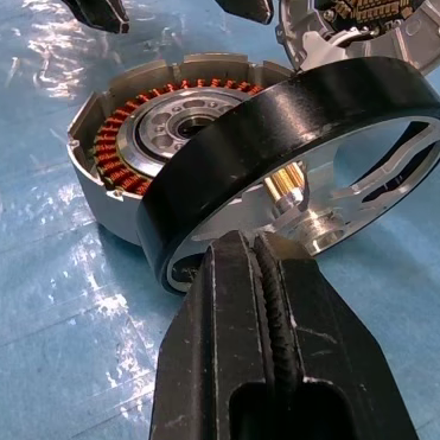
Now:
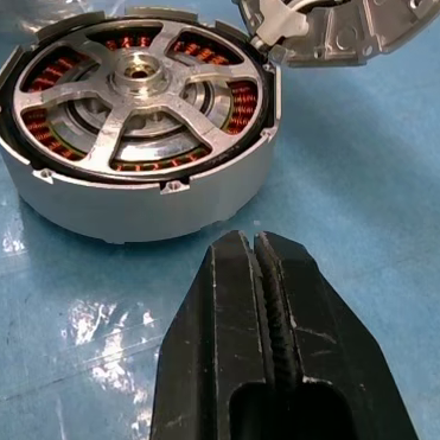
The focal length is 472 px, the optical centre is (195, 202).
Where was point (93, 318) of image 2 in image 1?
hidden
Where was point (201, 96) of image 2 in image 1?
hidden
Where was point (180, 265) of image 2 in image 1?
hidden
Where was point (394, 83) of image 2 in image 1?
hidden
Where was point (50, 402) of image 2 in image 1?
hidden
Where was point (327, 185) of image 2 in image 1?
hidden
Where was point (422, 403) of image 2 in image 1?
out of view
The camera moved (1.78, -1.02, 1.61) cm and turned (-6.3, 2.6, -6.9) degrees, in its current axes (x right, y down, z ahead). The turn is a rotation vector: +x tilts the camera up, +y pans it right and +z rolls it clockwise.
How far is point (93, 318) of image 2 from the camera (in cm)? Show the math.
Same point in image 1: hidden, so can't triangulate
Depth: about 14.0 cm
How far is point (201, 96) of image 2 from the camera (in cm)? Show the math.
Same point in image 1: hidden, so can't triangulate
Depth: about 15.2 cm
